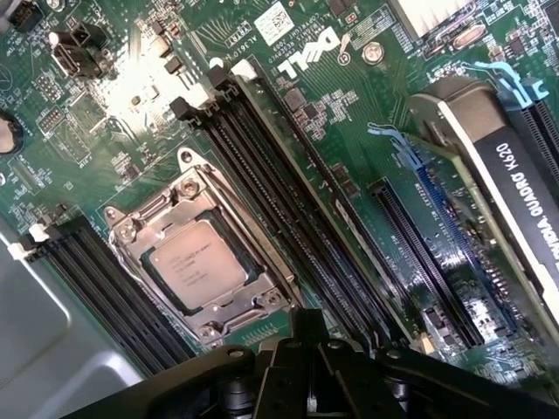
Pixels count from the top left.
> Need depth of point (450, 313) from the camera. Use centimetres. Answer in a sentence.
It's 15.4 centimeters away.
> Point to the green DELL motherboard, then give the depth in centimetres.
(349, 113), 14.5 centimeters
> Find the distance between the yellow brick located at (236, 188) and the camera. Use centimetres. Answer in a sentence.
I'd need a view that shows the yellow brick, and this one doesn't.
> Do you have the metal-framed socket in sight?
Yes.
